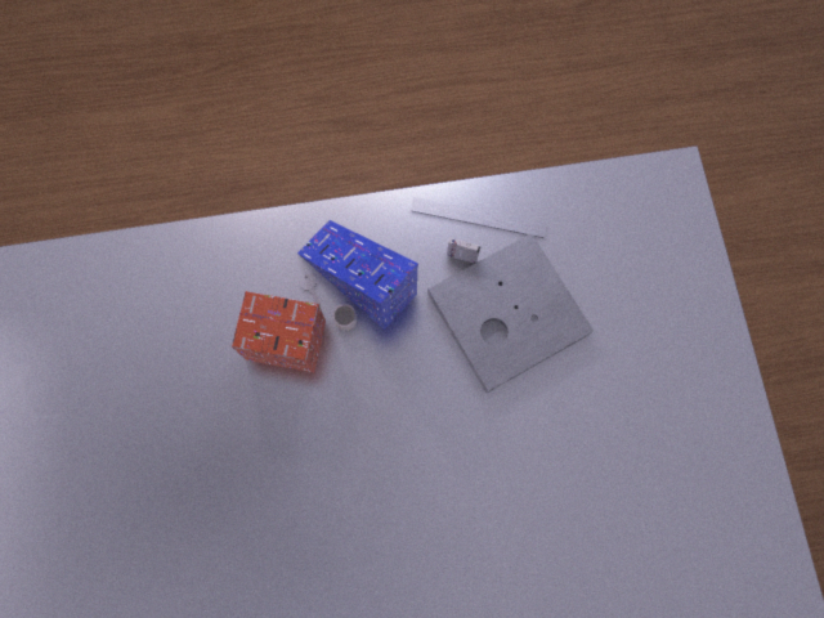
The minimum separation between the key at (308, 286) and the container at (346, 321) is 0.025 meters.
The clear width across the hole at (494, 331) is 0.036 meters.
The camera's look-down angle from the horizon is 75 deg.
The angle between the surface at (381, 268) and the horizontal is 40 deg.
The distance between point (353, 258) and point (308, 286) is 0.094 meters.
